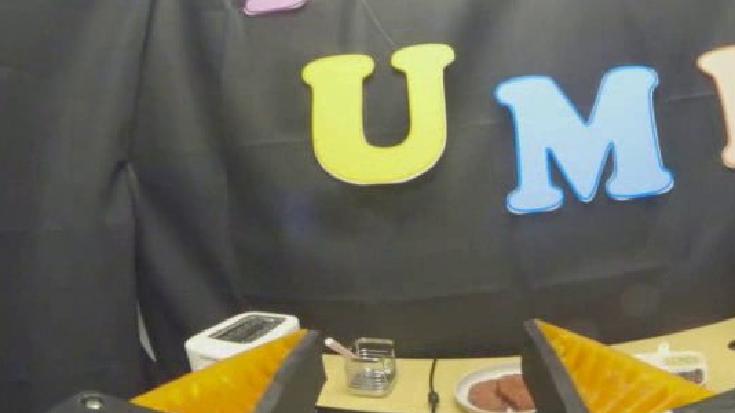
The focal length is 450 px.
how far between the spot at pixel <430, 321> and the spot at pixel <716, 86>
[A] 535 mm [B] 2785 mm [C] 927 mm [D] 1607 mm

C

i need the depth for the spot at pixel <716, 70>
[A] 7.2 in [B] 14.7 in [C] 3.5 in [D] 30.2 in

D

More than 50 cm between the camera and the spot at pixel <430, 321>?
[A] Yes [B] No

A

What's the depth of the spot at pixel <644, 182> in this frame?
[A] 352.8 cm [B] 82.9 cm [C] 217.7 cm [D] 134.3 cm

B

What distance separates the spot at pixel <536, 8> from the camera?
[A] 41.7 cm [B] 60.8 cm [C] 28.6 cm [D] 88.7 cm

D

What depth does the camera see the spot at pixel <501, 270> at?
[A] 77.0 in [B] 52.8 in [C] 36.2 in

C

